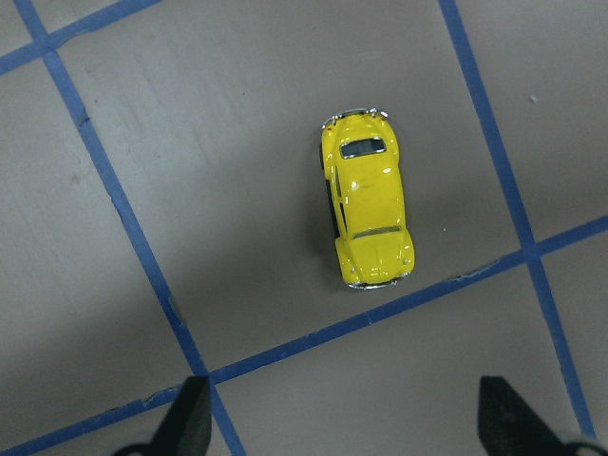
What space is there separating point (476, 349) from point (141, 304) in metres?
0.235

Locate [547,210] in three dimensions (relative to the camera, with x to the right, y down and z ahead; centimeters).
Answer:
(16.1, -1.3, 29.4)

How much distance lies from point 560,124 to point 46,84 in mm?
330

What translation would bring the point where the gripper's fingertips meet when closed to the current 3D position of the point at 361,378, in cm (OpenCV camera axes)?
(2.6, 4.8, 15.2)

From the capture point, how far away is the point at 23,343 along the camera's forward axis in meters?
0.304

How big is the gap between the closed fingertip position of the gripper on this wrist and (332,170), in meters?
0.139

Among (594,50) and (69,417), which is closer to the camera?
(594,50)

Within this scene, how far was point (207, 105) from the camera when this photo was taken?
280mm

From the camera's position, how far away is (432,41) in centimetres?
27.6

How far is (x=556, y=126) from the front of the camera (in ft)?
0.936

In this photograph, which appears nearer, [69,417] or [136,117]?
[136,117]

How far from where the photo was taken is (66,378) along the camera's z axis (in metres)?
0.309

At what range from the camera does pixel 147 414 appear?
0.314m

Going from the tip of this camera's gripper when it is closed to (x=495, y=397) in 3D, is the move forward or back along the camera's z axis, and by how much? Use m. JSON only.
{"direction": "back", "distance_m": 0.028}

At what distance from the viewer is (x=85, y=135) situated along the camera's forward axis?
11.11 inches

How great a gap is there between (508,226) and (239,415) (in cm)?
22.9

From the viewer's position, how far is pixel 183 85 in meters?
0.278

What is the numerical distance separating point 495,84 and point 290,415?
0.867 feet

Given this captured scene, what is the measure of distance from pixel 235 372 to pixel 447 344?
15.1 cm

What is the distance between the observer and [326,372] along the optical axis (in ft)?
1.020

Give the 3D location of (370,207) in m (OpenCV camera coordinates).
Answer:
(0.037, -0.013, 0.256)

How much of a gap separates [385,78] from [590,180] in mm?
153

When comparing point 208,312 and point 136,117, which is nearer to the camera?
point 136,117

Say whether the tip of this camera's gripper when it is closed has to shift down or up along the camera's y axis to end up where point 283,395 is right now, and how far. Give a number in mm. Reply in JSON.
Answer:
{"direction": "down", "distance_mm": 60}

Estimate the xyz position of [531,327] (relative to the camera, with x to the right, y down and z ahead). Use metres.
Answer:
(0.157, 0.068, 0.307)
